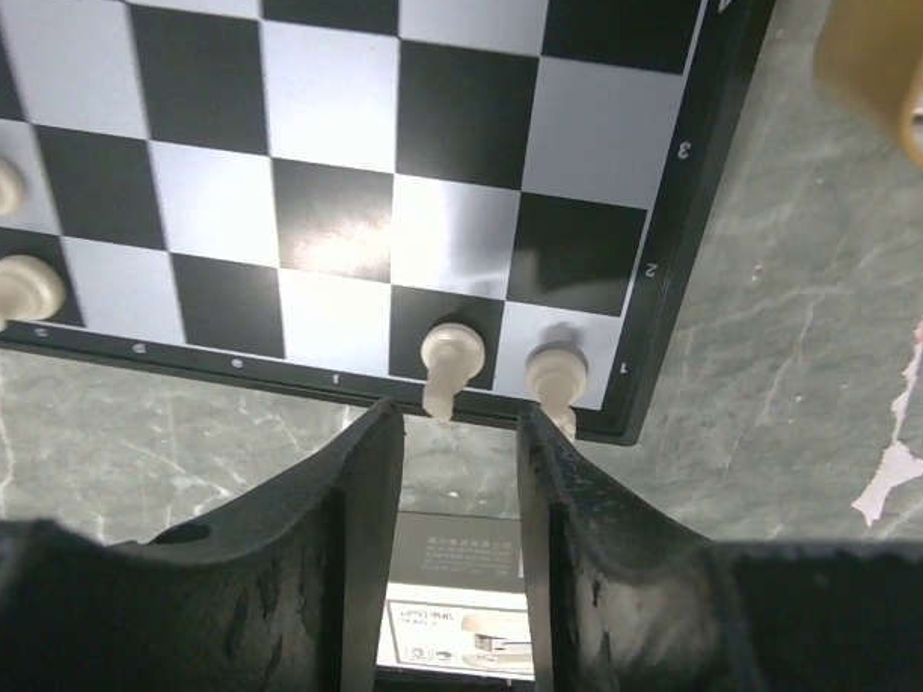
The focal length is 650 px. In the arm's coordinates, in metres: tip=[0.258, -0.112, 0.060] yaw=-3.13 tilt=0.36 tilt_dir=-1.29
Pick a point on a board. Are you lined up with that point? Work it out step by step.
Board: at (343, 156)
Going straight down, the gripper lands at: (478, 327)
Error right in the image ≈ -0.033 m
Error up in the image ≈ 0.047 m
Image right, in the arm's axes = (cos(yaw), sin(yaw)) = (cos(-3.13), sin(-3.13)) = (-1.000, -0.012)
Image up, in the arm's axes = (-sin(yaw), cos(yaw)) = (0.012, -1.000)
Move = error right × image right + error up × image up = -0.033 × (-1.000, -0.012) + 0.047 × (0.012, -1.000) = (0.034, -0.047) m
Goal = tip + move = (0.258, -0.112) + (0.034, -0.047) = (0.292, -0.159) m
Length of the move = √(0.034² + (-0.047)²) = 0.058 m
Lined up (within 0.02 m)? 0.058 ≥ 0.02, so no
